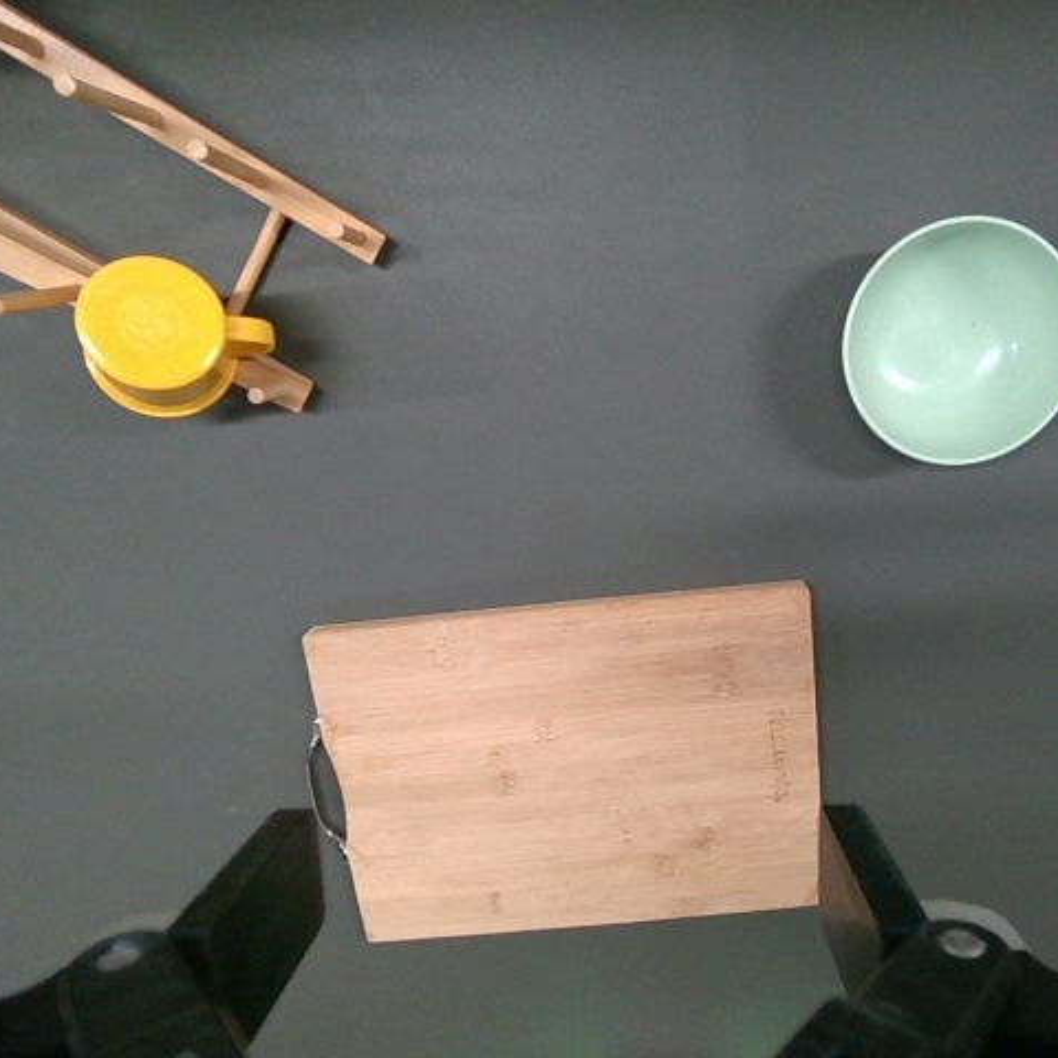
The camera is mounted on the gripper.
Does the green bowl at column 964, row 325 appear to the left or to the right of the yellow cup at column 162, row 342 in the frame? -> right
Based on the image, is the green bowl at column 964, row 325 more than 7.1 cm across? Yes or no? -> yes
